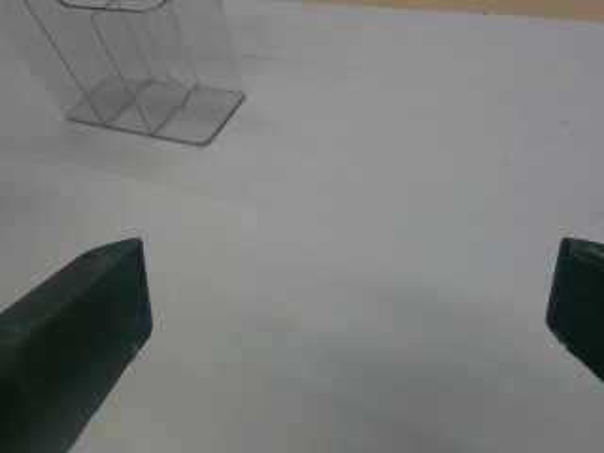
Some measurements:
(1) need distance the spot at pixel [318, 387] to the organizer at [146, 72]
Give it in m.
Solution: roughly 0.189 metres
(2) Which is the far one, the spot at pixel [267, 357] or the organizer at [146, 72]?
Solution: Farther: the organizer at [146, 72]
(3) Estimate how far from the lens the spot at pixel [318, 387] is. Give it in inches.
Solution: Roughly 6.4 inches from the viewpoint.
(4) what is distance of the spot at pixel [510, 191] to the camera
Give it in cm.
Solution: Approximately 21.0 centimetres.
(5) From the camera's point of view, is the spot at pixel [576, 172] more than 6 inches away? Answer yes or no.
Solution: yes
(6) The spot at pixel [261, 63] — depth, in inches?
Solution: Roughly 12.5 inches from the viewpoint.
